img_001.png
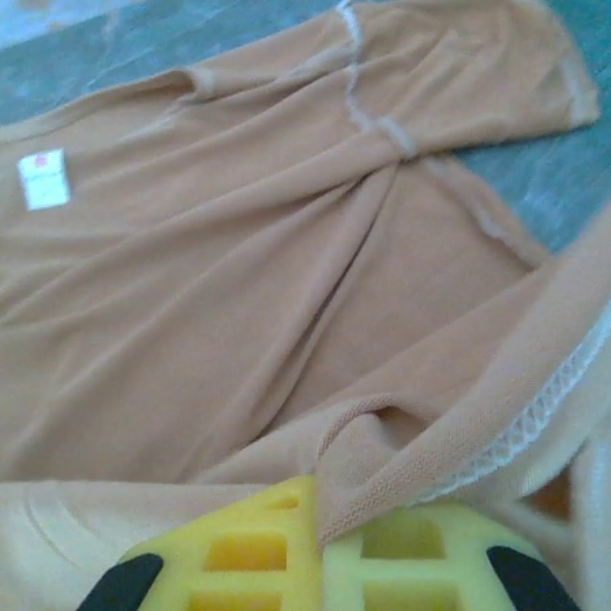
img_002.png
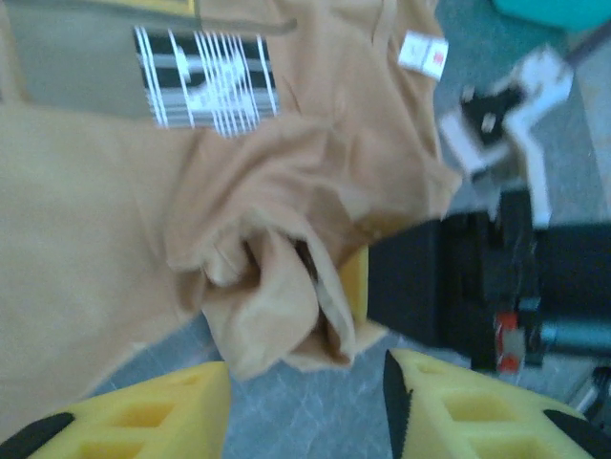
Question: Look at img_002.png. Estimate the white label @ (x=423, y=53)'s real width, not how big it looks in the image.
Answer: 0.036 metres

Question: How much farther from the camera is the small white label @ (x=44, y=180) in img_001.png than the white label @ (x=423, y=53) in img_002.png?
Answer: 0.063 metres

